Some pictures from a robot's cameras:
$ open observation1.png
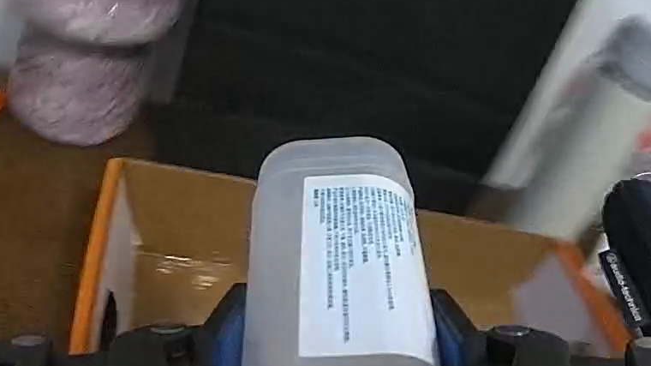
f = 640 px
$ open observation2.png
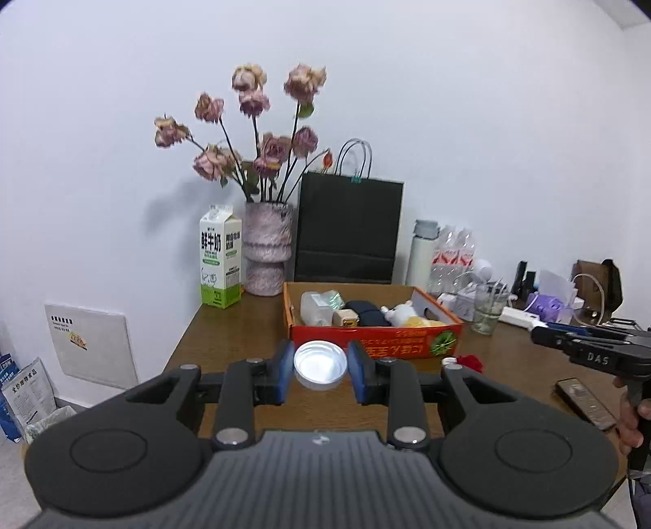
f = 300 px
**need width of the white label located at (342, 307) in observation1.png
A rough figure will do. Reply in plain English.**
Best guess: 1in.

